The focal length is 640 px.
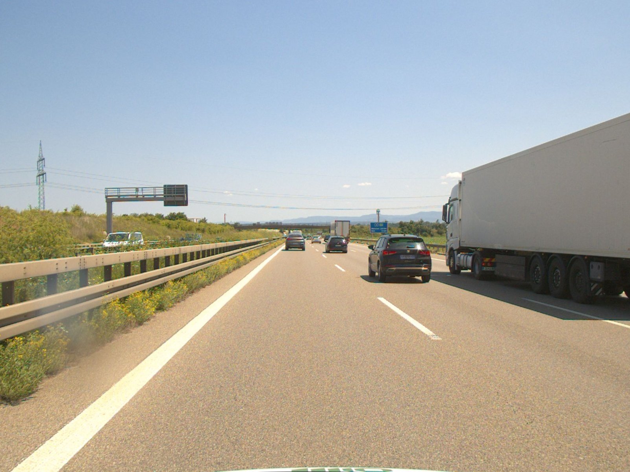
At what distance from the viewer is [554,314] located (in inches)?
530

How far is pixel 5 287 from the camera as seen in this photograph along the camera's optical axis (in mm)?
7009

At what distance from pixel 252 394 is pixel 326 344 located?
119 inches

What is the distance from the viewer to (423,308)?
14.1m

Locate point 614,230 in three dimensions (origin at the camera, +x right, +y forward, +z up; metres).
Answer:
(6.47, 13.82, 0.11)

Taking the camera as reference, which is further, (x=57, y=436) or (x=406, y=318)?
(x=406, y=318)

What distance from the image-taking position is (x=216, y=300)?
1537 centimetres

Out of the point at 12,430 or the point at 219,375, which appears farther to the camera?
the point at 219,375

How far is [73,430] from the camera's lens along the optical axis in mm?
5043

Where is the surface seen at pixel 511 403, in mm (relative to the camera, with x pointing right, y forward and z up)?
(1873, 6081, -1519)

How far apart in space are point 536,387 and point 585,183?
9.67 meters

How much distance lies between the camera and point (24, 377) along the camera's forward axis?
588cm

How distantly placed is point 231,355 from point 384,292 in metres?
10.3

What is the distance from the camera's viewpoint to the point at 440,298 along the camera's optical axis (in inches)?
654

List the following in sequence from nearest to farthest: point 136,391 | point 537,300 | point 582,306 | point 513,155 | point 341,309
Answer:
1. point 136,391
2. point 341,309
3. point 582,306
4. point 537,300
5. point 513,155

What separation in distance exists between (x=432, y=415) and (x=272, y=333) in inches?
194

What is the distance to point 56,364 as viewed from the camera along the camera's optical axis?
21.0 feet

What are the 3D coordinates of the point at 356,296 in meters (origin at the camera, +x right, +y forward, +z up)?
(1.09, 16.73, -1.53)

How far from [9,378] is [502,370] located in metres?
5.30

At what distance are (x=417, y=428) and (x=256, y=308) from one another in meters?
8.78

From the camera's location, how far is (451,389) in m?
6.57

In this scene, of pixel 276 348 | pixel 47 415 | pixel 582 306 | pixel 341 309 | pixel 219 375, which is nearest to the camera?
pixel 47 415

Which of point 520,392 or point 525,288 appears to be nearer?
point 520,392
